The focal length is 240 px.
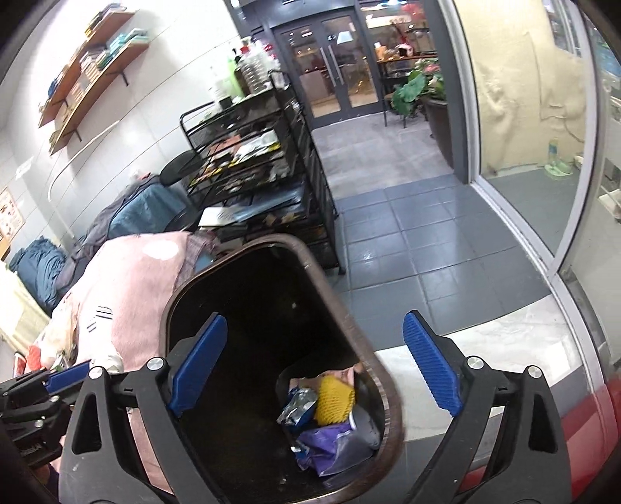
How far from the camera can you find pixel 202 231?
0.716m

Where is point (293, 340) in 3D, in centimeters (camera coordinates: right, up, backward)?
(-4.2, -16.9, -42.6)

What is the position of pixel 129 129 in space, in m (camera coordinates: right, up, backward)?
(-1.151, 0.750, -1.001)

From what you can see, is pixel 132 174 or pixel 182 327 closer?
pixel 182 327

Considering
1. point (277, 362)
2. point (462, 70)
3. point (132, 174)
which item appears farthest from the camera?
point (132, 174)

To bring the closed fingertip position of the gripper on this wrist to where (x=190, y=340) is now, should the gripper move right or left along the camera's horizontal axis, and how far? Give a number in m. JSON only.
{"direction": "left", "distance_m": 0.051}

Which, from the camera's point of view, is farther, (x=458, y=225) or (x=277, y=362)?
(x=458, y=225)

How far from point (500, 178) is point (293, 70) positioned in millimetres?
3689

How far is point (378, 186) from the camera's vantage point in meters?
1.709

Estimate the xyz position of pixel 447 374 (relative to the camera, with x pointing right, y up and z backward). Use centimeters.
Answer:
(4.5, -4.2, -6.4)

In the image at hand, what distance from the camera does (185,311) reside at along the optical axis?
28.1 cm

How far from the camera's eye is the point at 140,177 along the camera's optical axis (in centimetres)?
112.6

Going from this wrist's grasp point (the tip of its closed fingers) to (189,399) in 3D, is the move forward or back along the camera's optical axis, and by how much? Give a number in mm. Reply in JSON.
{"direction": "back", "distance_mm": 65}

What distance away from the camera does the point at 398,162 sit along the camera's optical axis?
193.5cm

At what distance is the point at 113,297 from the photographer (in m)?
0.233

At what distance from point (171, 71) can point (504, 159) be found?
1.953 meters

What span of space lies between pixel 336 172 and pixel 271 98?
1563mm

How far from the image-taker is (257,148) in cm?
58.5

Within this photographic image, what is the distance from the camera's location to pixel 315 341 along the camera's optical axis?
442 mm

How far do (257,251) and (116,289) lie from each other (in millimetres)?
220

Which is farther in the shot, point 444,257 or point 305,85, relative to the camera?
point 305,85

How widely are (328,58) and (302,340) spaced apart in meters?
4.238

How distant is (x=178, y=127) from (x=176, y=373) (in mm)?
1419

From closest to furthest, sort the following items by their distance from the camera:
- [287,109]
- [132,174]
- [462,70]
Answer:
[287,109]
[462,70]
[132,174]

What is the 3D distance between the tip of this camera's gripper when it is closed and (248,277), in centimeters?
21.4

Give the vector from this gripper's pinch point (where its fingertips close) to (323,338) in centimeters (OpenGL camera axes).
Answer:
(1.4, -13.3, -31.0)

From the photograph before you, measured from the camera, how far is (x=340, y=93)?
3430mm
